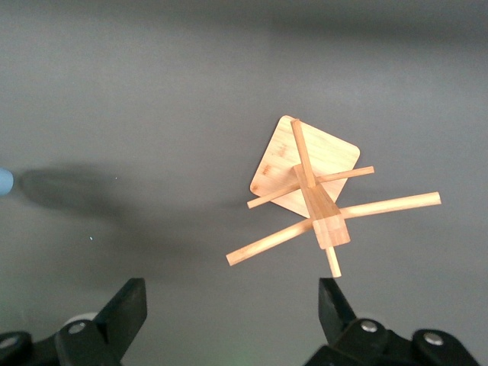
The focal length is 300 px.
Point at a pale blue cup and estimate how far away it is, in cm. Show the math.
Location: (5, 175)
Edge pixels: (6, 170), (6, 194)
Apparent size = 194 − 170 = 24 px
Physical size ≈ 5.0 cm
Distance = focal length × physical size / apparent size = 300 × 5.0 / 24 = 62.5 cm
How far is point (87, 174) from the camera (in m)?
0.616
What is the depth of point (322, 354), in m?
0.084
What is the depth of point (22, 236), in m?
0.658
